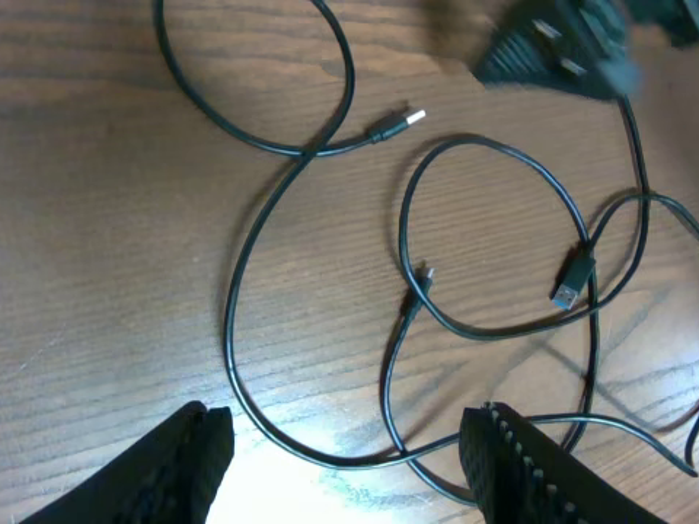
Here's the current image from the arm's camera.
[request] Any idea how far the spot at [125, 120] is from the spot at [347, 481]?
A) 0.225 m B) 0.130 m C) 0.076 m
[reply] A) 0.225 m
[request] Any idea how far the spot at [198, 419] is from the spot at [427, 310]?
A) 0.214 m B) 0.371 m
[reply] A) 0.214 m
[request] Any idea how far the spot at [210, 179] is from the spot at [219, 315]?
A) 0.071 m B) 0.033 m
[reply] A) 0.071 m
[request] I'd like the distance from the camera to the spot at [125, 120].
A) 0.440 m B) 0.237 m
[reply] B) 0.237 m
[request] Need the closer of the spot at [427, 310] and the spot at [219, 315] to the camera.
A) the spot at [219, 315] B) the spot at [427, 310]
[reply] A) the spot at [219, 315]
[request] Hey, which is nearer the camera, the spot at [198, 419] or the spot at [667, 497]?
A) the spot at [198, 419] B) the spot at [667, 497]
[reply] A) the spot at [198, 419]
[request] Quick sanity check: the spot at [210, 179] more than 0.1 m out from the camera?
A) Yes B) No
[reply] A) Yes
